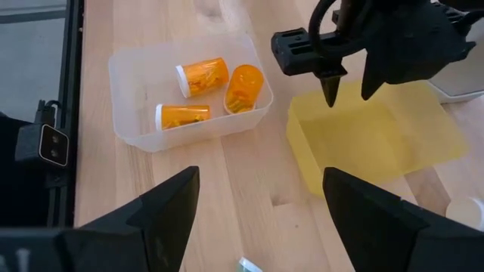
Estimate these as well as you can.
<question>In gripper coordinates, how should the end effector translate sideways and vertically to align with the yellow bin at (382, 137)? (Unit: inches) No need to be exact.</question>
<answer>The sideways and vertical offset from the gripper's axis to the yellow bin at (382, 137) is 8 inches to the right and 3 inches down.</answer>
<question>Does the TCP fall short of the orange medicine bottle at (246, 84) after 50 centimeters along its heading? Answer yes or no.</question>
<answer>no</answer>
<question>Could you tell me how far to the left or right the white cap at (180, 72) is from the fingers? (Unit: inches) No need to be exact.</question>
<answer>4 inches to the left to line up with the white cap at (180, 72).</answer>
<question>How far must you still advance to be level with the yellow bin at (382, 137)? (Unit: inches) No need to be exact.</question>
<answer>9 inches or so.</answer>
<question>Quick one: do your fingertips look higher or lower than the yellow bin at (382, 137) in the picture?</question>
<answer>The fingertips are lower in the picture.</answer>
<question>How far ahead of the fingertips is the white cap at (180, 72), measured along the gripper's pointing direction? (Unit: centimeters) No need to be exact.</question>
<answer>Approx. 25 centimeters.</answer>
